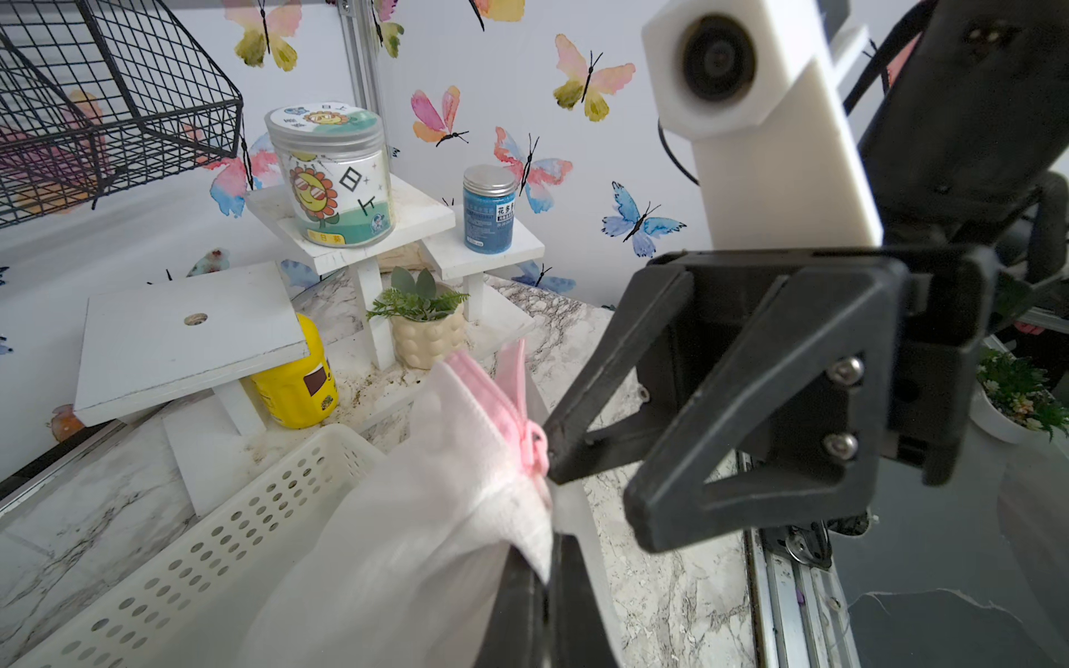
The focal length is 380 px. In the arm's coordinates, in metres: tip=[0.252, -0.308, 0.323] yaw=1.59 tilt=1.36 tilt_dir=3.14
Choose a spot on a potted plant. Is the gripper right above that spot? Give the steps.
Potted plant: at (427, 329)
Spot straight below the gripper: (540, 552)
Offset right in the image: about -0.124 m
Offset up in the image: about 0.341 m
Image right, in the arm's axes = (cos(yaw), sin(yaw)) = (cos(1.59), sin(1.59)) = (-0.019, 1.000)
Image up, in the arm's axes = (-sin(yaw), cos(yaw)) = (-1.000, -0.019)
Move = offset right * image right + offset up * image up = -0.124 * (-0.019, 1.000) + 0.341 * (-1.000, -0.019) = (-0.339, -0.130) m
Goal = tip + move = (0.252, -0.308) + (-0.339, -0.130) = (-0.087, -0.438) m
Length of the move = sqrt((-0.339)^2 + (-0.130)^2) = 0.363 m
Lined up (within 0.02 m)? 0.363 >= 0.02, so no
